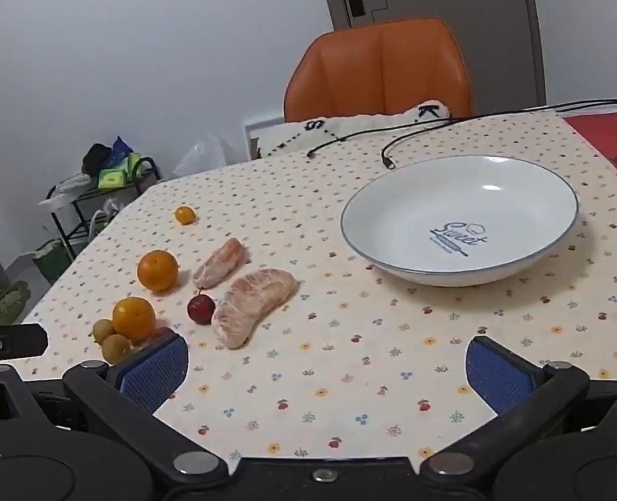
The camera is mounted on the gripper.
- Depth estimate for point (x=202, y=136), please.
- 1.98 m.
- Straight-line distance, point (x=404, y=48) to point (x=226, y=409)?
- 0.92 m.
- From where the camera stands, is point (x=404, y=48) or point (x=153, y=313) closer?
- Point (x=153, y=313).
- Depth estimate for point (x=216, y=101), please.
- 1.88 m.
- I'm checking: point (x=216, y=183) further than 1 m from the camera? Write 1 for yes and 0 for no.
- 0
